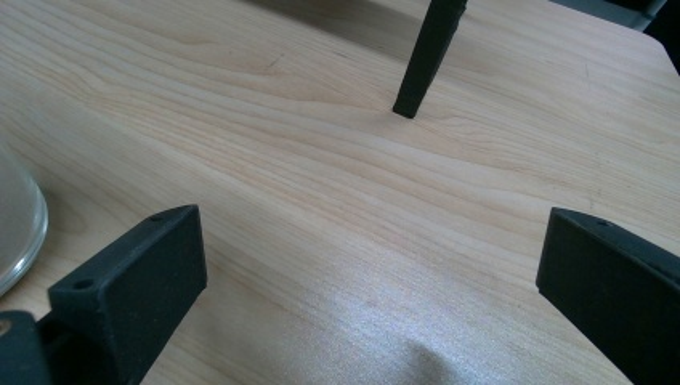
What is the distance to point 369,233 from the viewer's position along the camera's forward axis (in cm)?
18.7

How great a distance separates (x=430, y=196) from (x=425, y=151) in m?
0.04

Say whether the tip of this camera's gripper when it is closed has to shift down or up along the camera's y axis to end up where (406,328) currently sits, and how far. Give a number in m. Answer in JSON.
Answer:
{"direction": "down", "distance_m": 0.054}

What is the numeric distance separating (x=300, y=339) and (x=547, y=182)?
203 millimetres

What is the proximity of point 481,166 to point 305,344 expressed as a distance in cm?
17.1

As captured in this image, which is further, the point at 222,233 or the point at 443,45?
the point at 443,45

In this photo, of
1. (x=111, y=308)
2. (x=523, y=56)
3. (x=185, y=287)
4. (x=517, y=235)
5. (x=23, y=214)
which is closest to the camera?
(x=111, y=308)

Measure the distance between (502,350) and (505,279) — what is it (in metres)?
0.04

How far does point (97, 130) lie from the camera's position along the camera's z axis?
0.20m

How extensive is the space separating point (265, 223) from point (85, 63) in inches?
7.18

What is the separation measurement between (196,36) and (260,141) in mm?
139

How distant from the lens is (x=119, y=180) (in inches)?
7.08

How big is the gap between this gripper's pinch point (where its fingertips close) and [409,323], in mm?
73

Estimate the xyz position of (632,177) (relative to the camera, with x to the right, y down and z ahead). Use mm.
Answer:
(227, -12, 268)

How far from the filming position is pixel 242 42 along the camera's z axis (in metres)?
0.30

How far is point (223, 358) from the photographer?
13.4 centimetres

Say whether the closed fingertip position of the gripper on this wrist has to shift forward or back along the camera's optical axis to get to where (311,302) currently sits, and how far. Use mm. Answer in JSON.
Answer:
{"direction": "forward", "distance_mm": 43}

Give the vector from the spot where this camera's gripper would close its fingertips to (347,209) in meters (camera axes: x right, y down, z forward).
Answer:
(-0.004, 0.003, 0.082)

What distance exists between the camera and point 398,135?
24.8 cm

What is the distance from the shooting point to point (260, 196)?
0.19 metres

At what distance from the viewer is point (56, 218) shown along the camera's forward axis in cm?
16.0

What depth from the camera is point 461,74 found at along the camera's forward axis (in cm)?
32.8

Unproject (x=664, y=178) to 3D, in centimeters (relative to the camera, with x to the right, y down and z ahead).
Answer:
(25.6, -1.0, 27.3)

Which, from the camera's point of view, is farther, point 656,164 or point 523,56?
point 523,56

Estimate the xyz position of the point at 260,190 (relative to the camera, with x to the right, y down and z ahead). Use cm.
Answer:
(-4.3, -0.1, 19.3)

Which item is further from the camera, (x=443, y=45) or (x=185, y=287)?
(x=443, y=45)

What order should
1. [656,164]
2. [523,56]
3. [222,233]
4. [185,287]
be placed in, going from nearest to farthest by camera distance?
[185,287]
[222,233]
[656,164]
[523,56]
